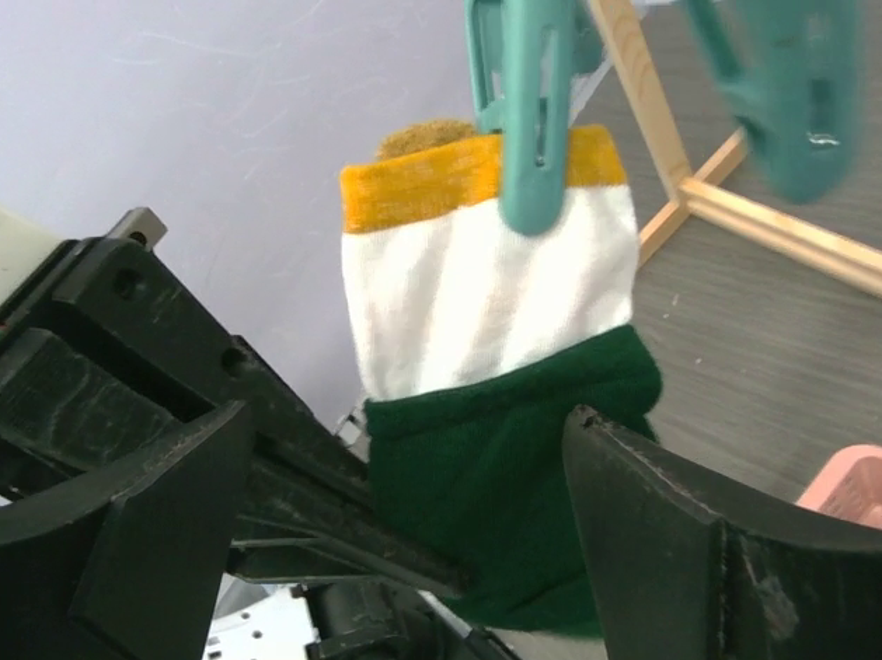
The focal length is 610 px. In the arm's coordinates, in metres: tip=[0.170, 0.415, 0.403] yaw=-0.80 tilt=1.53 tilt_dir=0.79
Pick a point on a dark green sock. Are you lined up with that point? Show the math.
Dark green sock: pixel (464, 470)
Spot straight below the gripper: (402, 417)
Gap right in the image ≈ 0.010 m
Gap up in the image ≈ -0.011 m
Image right, in the arm's axes = (cos(yaw), sin(yaw)) = (cos(-0.80), sin(-0.80)) = (0.697, -0.717)
Image up, in the arm's axes = (-sin(yaw), cos(yaw)) = (0.717, 0.697)
Move = gap right × image right + gap up × image up = 0.010 × (0.697, -0.717) + (-0.011) × (0.717, 0.697) = (-0.001, -0.015) m
New position = tip + move = (0.170, 0.415) + (-0.001, -0.015) = (0.169, 0.400) m
Length of the move = √((-0.001)² + (-0.015)²) = 0.015 m
Lined up (within 0.02 m)? 0.015 < 0.02, so yes
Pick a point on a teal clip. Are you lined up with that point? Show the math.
Teal clip: pixel (534, 45)
Spot straight below the gripper: (402, 417)
Gap right in the image ≈ 0.062 m
Gap up in the image ≈ 0.041 m
Image right, in the arm's axes = (cos(yaw), sin(yaw)) = (cos(-0.80), sin(-0.80)) = (0.697, -0.717)
Image up, in the arm's axes = (-sin(yaw), cos(yaw)) = (0.717, 0.697)
Move = gap right × image right + gap up × image up = 0.062 × (0.697, -0.717) + 0.041 × (0.717, 0.697) = (0.073, -0.016) m
New position = tip + move = (0.170, 0.415) + (0.073, -0.016) = (0.243, 0.399) m
Length of the move = √(0.073² + (-0.016)²) = 0.075 m
Lined up (within 0.02 m)? 0.075 ≥ 0.02, so no
